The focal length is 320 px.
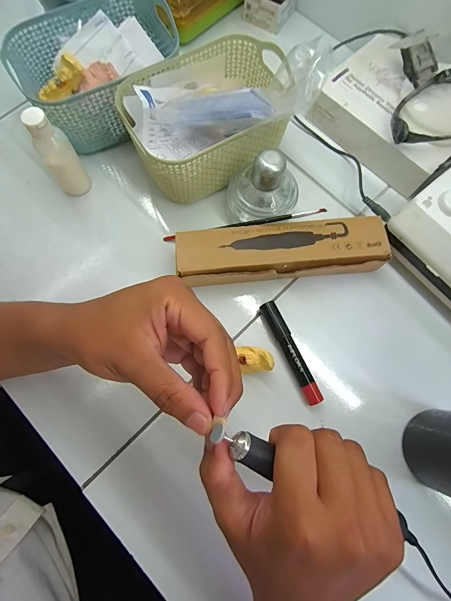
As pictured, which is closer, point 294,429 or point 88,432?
point 294,429

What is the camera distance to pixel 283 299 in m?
0.348

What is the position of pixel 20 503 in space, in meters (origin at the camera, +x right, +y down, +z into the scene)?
(-0.226, 0.225, 0.352)

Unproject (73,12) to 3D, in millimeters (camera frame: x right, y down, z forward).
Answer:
(-167, -316, 350)

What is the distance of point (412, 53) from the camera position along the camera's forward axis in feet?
1.119

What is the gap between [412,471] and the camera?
295 millimetres

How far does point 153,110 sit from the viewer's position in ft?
1.054

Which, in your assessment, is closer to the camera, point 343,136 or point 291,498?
point 291,498

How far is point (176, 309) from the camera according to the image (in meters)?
0.192

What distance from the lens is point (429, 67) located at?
347 mm

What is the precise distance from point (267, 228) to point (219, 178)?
8.0cm

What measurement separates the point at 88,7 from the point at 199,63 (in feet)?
0.462

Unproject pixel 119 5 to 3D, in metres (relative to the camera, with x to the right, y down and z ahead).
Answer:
(-0.119, -0.333, 0.358)

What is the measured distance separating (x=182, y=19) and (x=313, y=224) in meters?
0.317

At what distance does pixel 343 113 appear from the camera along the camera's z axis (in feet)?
1.209

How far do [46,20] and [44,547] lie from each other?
58.0 cm

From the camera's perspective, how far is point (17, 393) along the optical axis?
31.1 cm

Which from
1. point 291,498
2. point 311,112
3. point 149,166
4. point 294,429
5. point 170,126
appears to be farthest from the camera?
point 311,112

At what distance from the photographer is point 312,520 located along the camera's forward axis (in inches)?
6.35

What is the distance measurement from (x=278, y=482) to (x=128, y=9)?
0.493 meters

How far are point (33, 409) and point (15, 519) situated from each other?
0.128 meters

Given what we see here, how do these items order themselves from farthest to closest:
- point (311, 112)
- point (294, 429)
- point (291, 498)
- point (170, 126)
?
point (311, 112) → point (170, 126) → point (294, 429) → point (291, 498)

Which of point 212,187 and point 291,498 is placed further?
point 212,187
